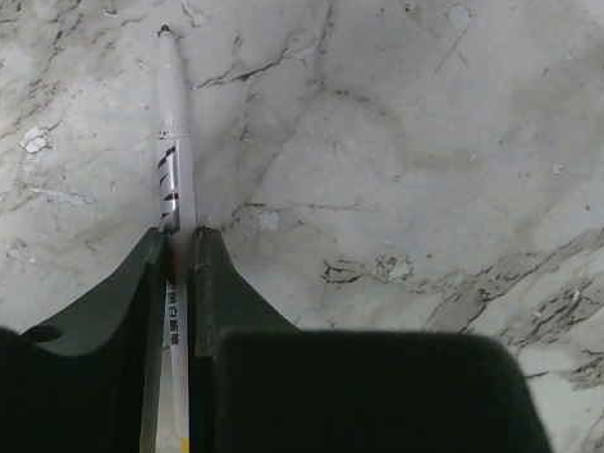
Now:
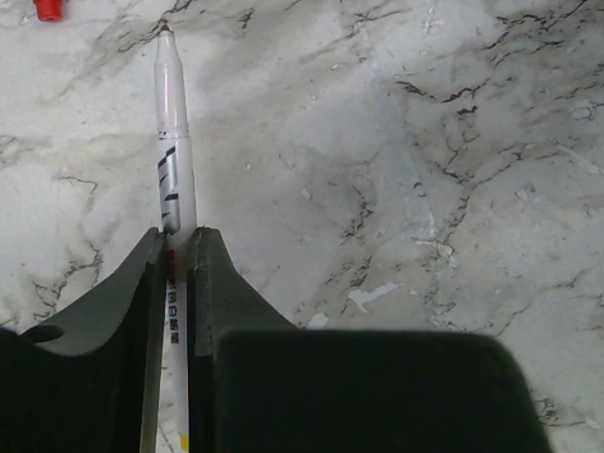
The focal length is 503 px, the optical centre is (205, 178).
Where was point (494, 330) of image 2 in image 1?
hidden
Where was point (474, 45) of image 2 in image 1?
out of view
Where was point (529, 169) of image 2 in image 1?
[9, 224]
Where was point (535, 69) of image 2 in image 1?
out of view
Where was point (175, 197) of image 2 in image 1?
moved
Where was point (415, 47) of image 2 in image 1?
out of view
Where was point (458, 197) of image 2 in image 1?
out of view
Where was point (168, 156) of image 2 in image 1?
moved
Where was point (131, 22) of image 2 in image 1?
out of view
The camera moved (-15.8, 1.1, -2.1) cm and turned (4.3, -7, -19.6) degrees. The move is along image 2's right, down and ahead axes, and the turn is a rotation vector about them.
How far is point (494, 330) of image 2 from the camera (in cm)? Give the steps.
Same point in image 1: hidden, so can't triangulate
Depth by eye: about 18.1 cm
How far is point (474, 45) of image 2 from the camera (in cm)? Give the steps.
Same point in image 1: out of view, so can't triangulate
Depth by eye: about 17.4 cm
